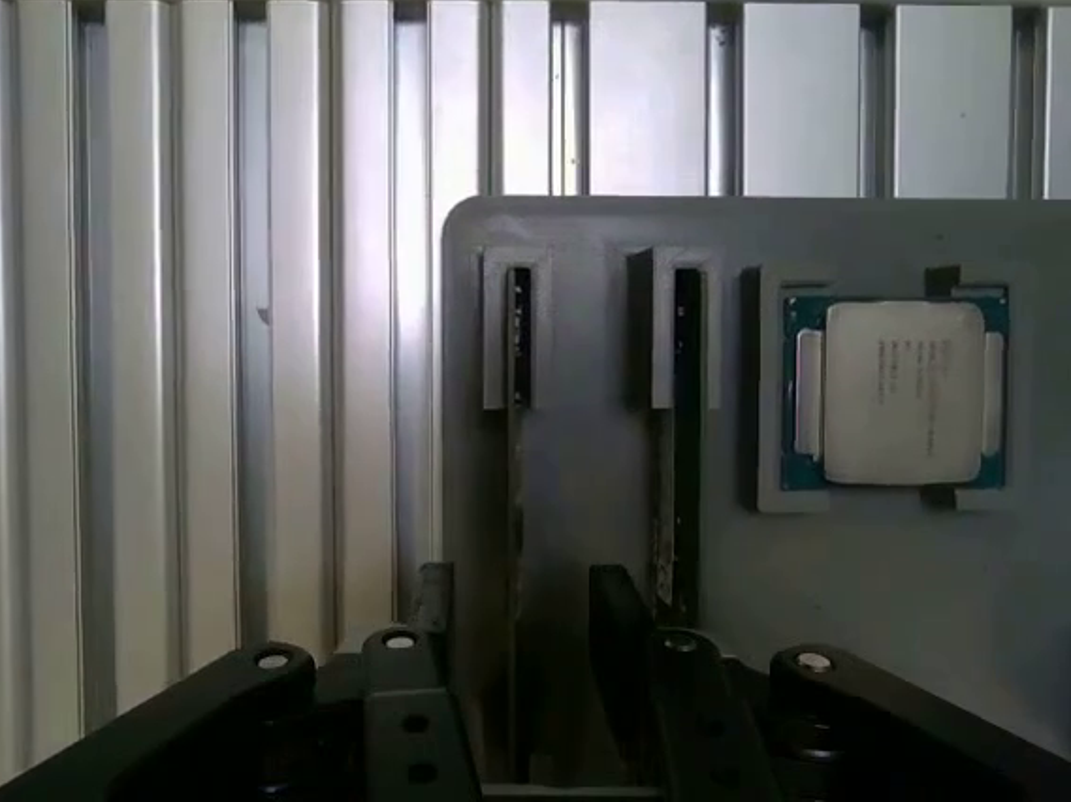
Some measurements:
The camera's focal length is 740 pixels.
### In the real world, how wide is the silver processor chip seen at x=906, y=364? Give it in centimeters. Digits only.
3.7

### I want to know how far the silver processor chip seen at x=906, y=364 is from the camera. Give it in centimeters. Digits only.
16.9

